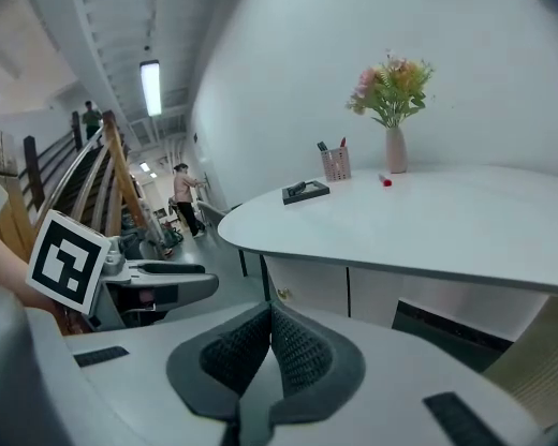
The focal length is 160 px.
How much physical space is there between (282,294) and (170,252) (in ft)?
10.149

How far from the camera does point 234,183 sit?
2002 millimetres

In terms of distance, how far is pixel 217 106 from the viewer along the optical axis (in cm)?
155.4

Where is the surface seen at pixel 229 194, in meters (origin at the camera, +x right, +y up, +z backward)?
(-0.750, 0.429, -2.356)

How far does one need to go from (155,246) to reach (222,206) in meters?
1.470

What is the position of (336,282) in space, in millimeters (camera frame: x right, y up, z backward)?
(111, -115, -298)

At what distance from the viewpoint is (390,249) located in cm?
14.7

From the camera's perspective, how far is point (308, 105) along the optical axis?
73.8 cm

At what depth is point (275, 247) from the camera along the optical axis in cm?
21.7

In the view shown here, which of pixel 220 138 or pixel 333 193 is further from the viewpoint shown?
pixel 220 138

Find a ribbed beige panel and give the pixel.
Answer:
[556, 358]

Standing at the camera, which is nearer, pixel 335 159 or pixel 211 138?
pixel 335 159

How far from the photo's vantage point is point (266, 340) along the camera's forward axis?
9.8 centimetres

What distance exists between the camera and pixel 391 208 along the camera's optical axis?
0.227 meters

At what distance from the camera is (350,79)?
20.37 inches

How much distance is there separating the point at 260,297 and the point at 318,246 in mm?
1187

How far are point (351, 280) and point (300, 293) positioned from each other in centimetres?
10.8

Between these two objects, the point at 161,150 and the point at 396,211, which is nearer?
the point at 396,211
